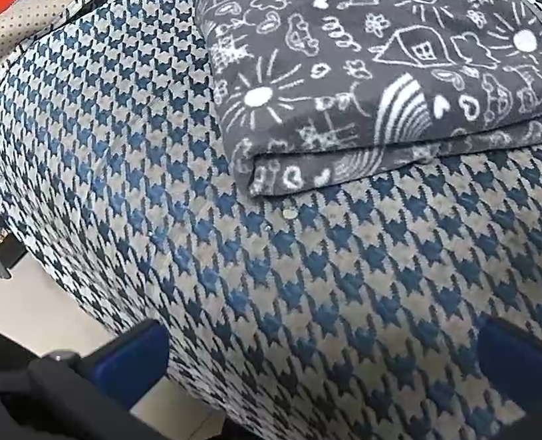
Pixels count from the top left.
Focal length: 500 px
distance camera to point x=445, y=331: 236 mm
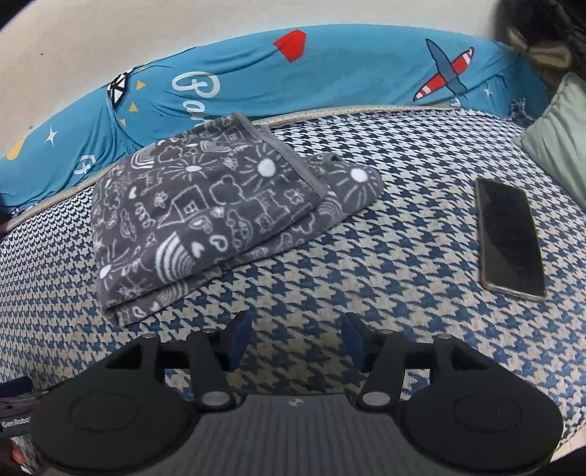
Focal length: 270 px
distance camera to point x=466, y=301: 194 mm
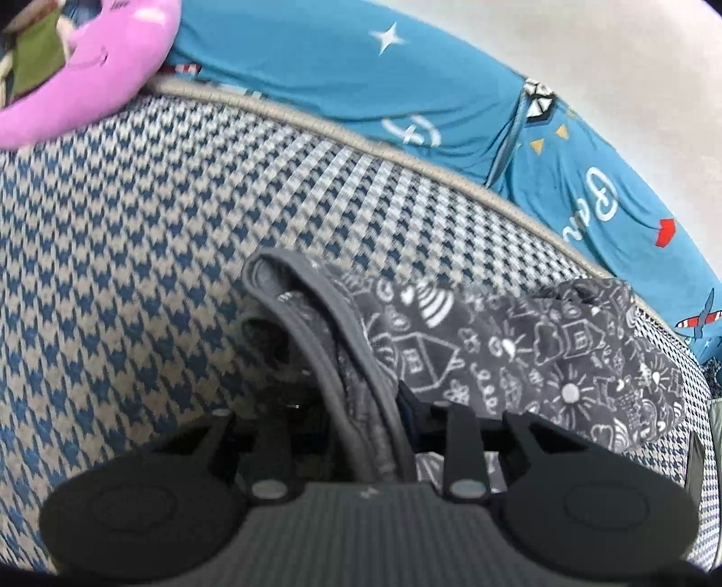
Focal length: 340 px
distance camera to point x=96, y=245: 188 mm
